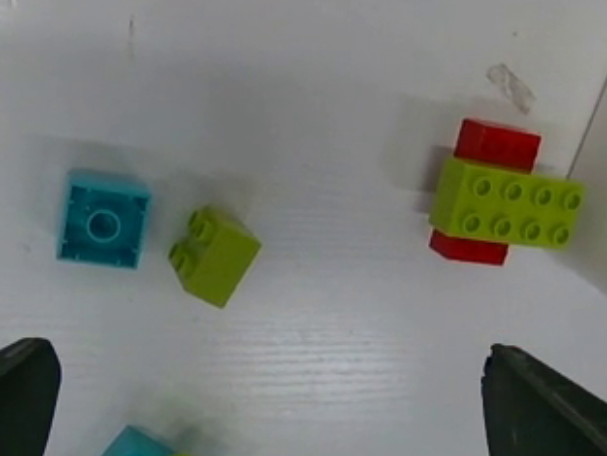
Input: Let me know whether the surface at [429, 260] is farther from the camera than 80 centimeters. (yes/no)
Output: no
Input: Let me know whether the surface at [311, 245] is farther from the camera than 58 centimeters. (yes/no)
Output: no
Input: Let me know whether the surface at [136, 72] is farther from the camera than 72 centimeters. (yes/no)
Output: no
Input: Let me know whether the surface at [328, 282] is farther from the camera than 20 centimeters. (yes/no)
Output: yes
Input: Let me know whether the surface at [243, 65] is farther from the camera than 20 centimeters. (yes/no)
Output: yes
